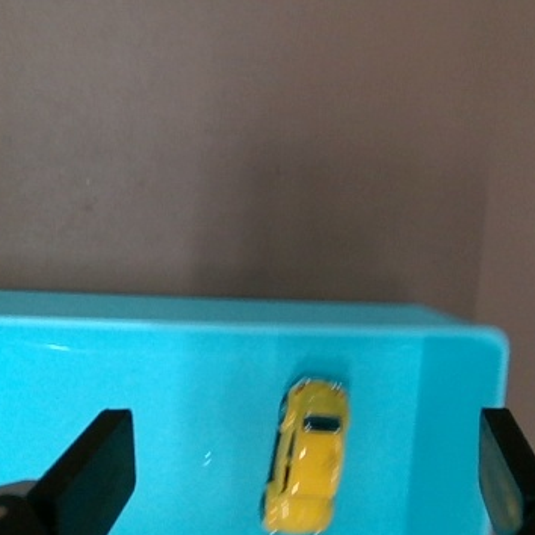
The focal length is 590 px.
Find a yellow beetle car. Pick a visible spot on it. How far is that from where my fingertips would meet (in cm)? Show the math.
Where the fingertips would meet: at (308, 419), depth ≈ 16.4 cm
Yellow beetle car: at (315, 417), depth ≈ 37.8 cm
Forward = object depth - fingertip depth = 37.8 - 16.4 = 21.4 cm
Right of the fingertips ≈ -0.9 cm
Down from the fingertips ≈ 8.0 cm
Distance = √(forward² + right² + down²) = √(21.4² + (-0.9)² + 8.0²) = 22.9 cm
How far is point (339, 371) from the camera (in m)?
0.419
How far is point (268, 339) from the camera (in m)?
0.404
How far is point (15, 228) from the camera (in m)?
0.360
